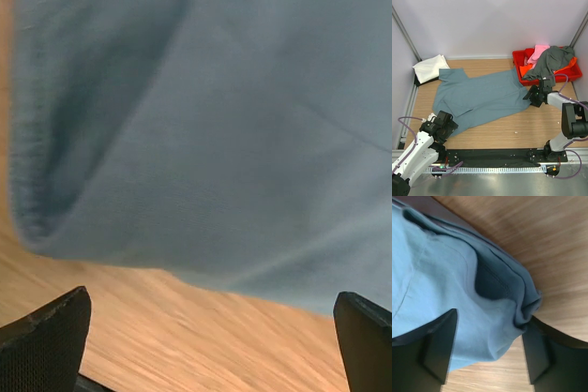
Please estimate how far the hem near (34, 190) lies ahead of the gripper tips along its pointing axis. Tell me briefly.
Approx. 2.3 cm.
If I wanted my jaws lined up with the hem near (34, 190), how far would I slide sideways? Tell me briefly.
Roughly 5.9 cm to the left for the hem near (34, 190).
